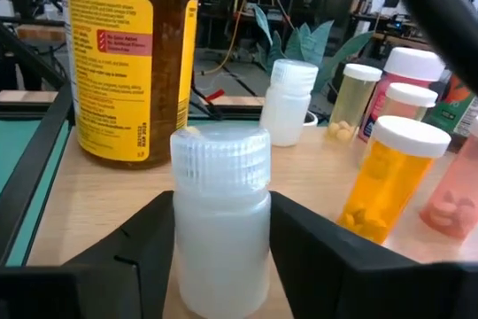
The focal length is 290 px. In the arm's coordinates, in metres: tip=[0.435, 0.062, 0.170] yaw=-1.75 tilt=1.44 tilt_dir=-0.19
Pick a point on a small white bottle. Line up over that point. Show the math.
Small white bottle: at (220, 204)
Where the gripper would land: (226, 207)
Error right in the image ≈ -0.006 m
Error up in the image ≈ -0.019 m
Image right, in the arm's axes = (cos(yaw), sin(yaw)) = (cos(-1.75), sin(-1.75)) = (-0.178, -0.984)
Image up, in the arm's axes = (-sin(yaw), cos(yaw)) = (0.984, -0.178)
Move = error right × image right + error up × image up = -0.006 × (-0.178, -0.984) + (-0.019) × (0.984, -0.178) = (-0.018, 0.009) m
Goal = tip + move = (0.435, 0.062) + (-0.018, 0.009) = (0.417, 0.071) m
Distance to move = √((-0.018)² + 0.009²) = 0.02012 m
Lined up already (within 0.02 m)? 0.02012 ≥ 0.02, so no
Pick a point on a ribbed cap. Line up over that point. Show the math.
Ribbed cap: at (221, 161)
Where the gripper would land: (226, 207)
Error right in the image ≈ -0.006 m
Error up in the image ≈ -0.015 m (measured in the arm's xy plane; from this camera angle, the point appears above the landing spot)
Image right, in the arm's axes = (cos(yaw), sin(yaw)) = (cos(-1.75), sin(-1.75)) = (-0.178, -0.984)
Image up, in the arm's axes = (-sin(yaw), cos(yaw)) = (0.984, -0.178)
Move = error right × image right + error up × image up = -0.006 × (-0.178, -0.984) + (-0.015) × (0.984, -0.178) = (-0.014, 0.009) m
Goal = tip + move = (0.435, 0.062) + (-0.014, 0.009) = (0.421, 0.071) m
Distance to move = √((-0.014)² + 0.009²) = 0.017 m
Lined up already (within 0.02 m)? 0.017 < 0.02, so yes
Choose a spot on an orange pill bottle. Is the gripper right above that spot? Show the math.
Orange pill bottle: at (391, 178)
Where the gripper would land: (226, 207)
Error right in the image ≈ 0.070 m
Error up in the image ≈ 0.015 m
Image right, in the arm's axes = (cos(yaw), sin(yaw)) = (cos(-1.75), sin(-1.75)) = (-0.178, -0.984)
Image up, in the arm's axes = (-sin(yaw), cos(yaw)) = (0.984, -0.178)
Move = error right × image right + error up × image up = 0.070 × (-0.178, -0.984) + 0.015 × (0.984, -0.178) = (0.002, -0.072) m
Goal = tip + move = (0.435, 0.062) + (0.002, -0.072) = (0.437, -0.010) m
Distance to move = √(0.002² + (-0.072)²) = 0.072 m
Lined up (within 0.02 m)? 0.072 ≥ 0.02, so no
